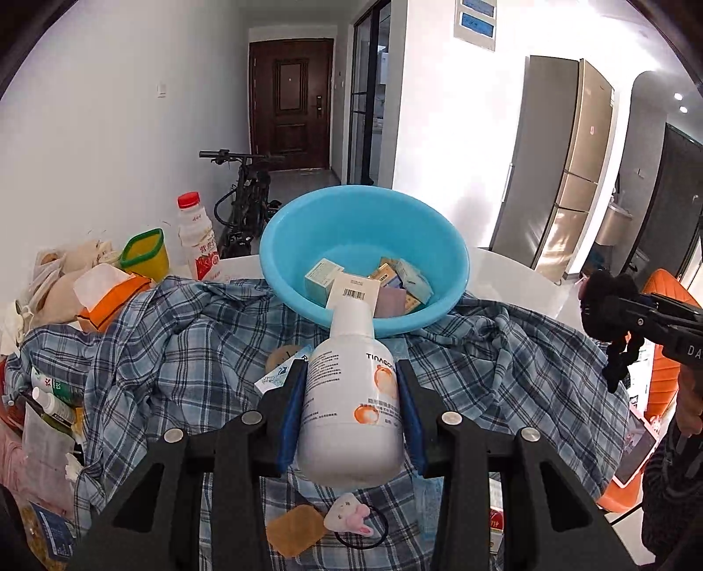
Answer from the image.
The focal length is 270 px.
Along the viewing direction, how far away is point [328, 516]? Give it in centimetres.

19.1 cm.

Check whether the distance from the camera to point [342, 168] is below 150 cm.

No.

What's the depth to point [355, 91]? Give it in centimetres.

234.7 cm.

